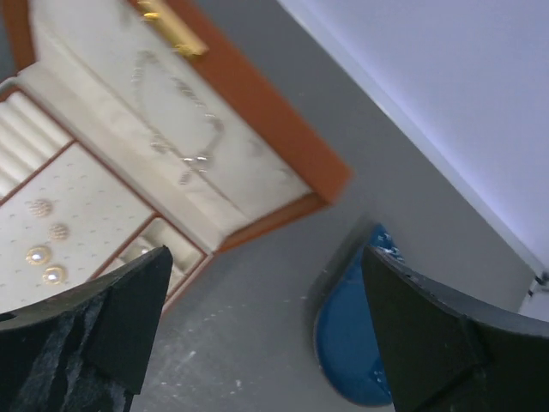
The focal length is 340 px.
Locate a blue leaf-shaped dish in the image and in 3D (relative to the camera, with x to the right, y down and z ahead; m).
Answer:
(352,343), at (0.096, 0.166, 0.413)

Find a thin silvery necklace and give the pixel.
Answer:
(184, 142)

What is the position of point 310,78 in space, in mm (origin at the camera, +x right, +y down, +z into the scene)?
(46, -168, 432)

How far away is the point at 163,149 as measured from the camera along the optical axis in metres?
0.27

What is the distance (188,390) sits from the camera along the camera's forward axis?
1.174 feet

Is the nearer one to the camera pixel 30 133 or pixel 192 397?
pixel 30 133

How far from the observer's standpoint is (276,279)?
39.9cm

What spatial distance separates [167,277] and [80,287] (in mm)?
49

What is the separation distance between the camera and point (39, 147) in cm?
27.6

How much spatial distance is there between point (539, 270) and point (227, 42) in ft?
2.15

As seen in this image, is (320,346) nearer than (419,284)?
No

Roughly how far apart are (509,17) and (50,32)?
15.68 inches

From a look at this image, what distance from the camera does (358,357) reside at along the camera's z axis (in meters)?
0.41

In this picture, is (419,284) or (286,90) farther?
(286,90)

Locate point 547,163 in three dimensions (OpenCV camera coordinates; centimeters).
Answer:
(34.3, -5.7, 41.7)

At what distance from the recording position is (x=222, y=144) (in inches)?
8.72

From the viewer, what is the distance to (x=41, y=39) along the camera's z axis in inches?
9.75

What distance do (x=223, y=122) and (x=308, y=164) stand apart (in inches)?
2.46

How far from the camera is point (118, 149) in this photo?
0.29m
